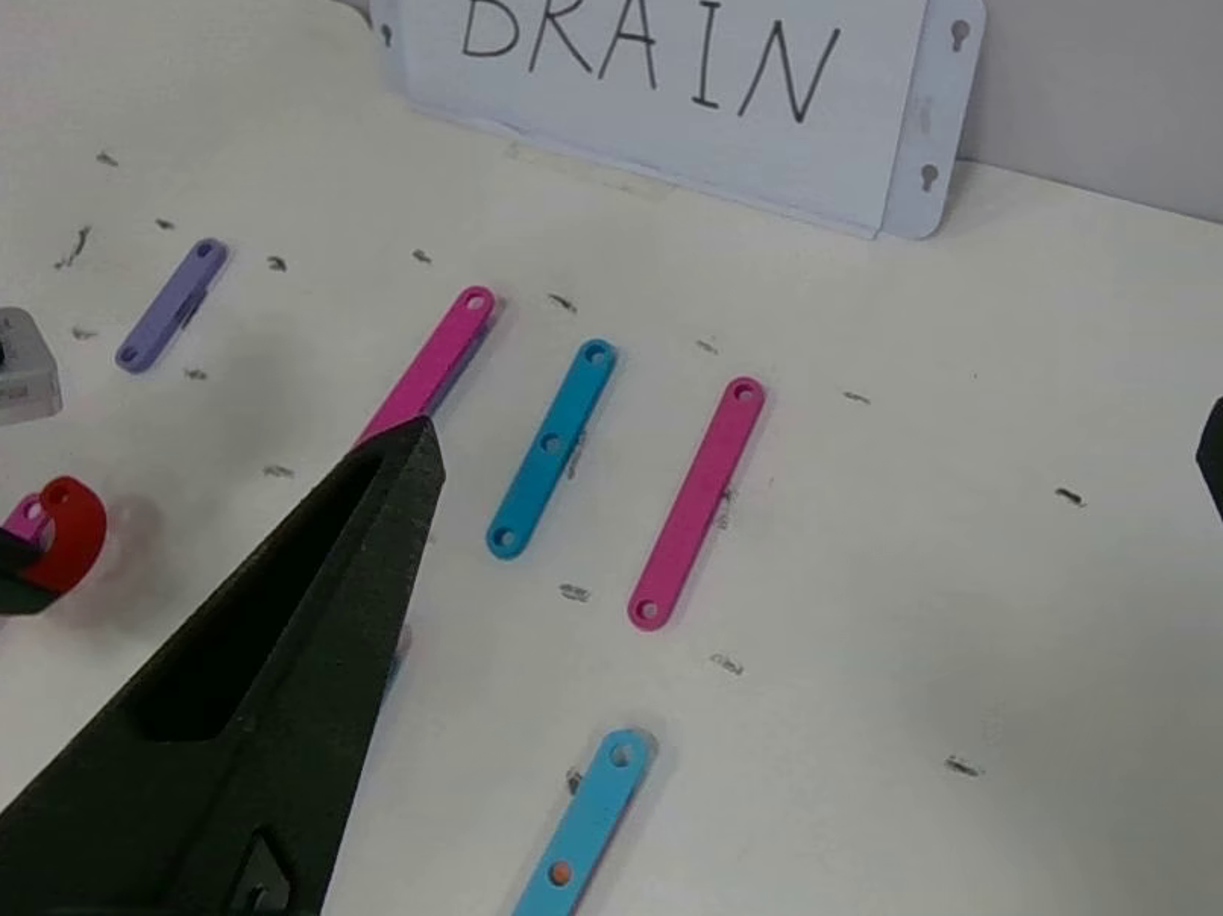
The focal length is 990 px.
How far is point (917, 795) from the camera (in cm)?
38.9
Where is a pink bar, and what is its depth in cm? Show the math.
Location: (680, 540)
Endpoints: (641, 628), (752, 379)
Size in pixels = √((752 - 641)² + (628 - 379)²) = 273 px
Real size ≈ 12.9 cm
Distance = focal length · real size / size in pixels = 990 · 12.9 / 273 = 46.8 cm
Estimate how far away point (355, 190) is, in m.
0.563
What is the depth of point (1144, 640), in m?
0.404
